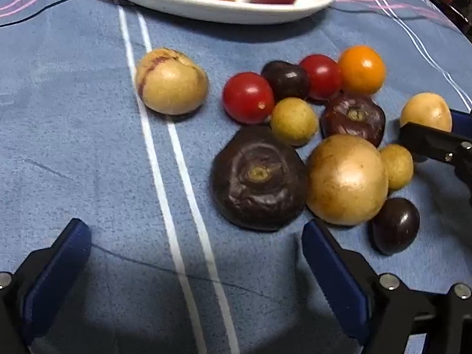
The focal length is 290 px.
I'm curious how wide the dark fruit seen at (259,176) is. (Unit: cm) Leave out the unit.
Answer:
4.5
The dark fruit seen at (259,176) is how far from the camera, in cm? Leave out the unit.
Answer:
12.1
